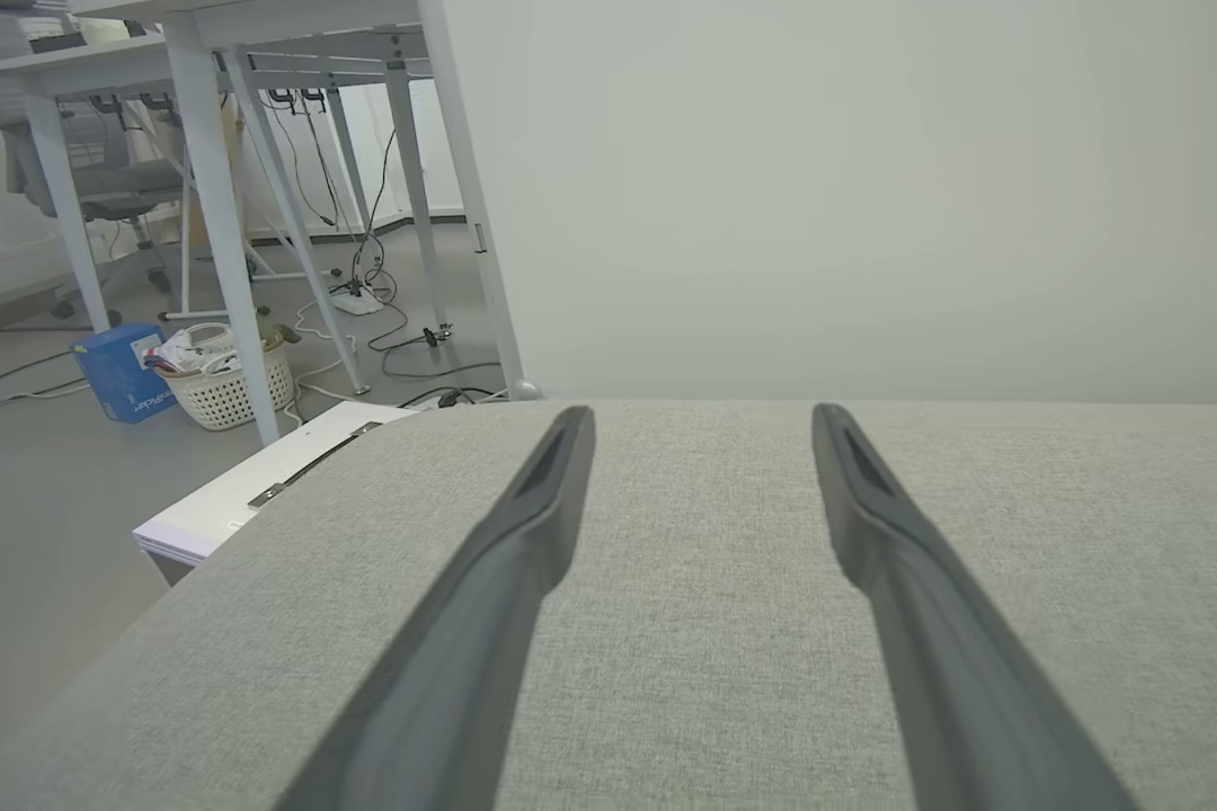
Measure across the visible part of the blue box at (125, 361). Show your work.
True span: about 23.1 cm
Edges: (111, 329), (150, 417)
Span in the image = sqrt((150 - 111)^2 + (417 - 329)^2) = 96 px
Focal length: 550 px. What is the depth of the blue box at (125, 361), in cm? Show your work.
Distance = focal length * true span / span in the image = 550 * 23.1 / 96 = 132.3 cm
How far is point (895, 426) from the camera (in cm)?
38.6
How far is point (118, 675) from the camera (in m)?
0.260
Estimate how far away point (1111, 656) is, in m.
0.217
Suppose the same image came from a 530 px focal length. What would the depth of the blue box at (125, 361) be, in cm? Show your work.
Distance = focal length * true span / span in the image = 530 * 23.1 / 96 = 127.5 cm
